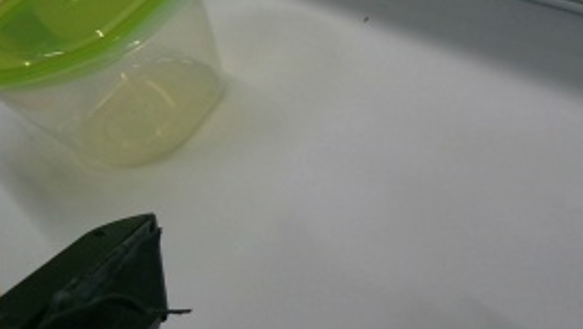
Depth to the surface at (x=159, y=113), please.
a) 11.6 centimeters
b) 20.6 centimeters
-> b)
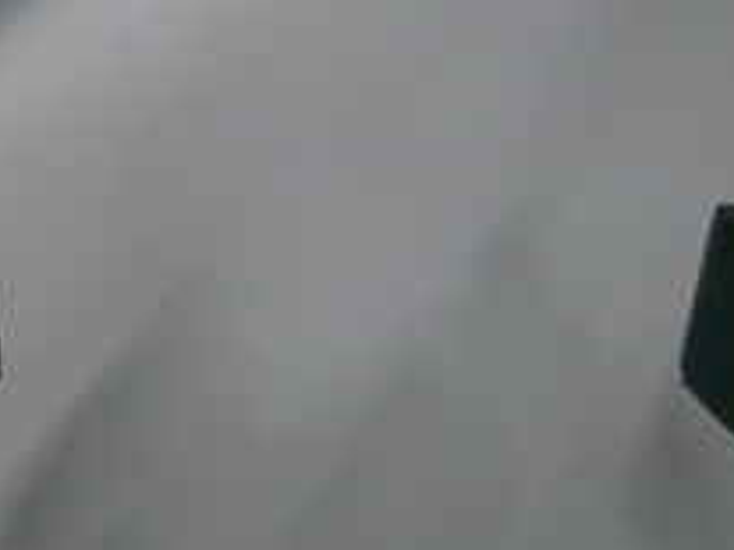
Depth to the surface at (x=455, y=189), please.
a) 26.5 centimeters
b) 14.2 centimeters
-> b)
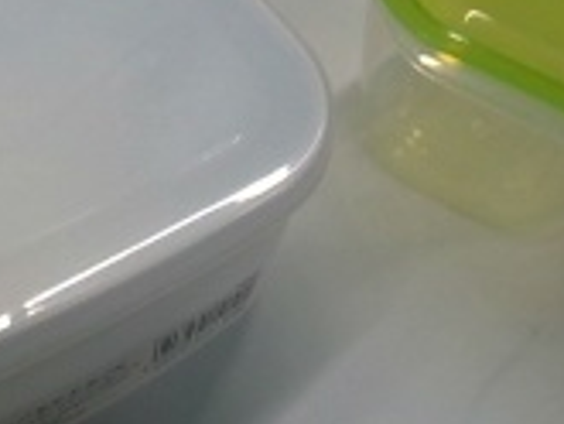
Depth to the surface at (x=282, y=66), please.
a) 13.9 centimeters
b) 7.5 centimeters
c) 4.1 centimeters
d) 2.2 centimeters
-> a)
